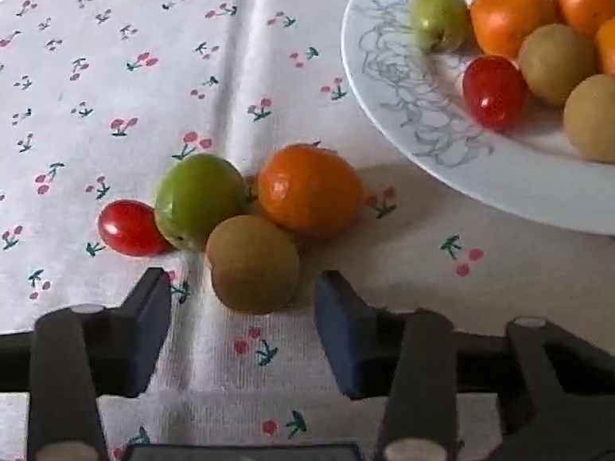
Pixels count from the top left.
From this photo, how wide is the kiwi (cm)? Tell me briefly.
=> The span of the kiwi from edge to edge is 2.6 cm.
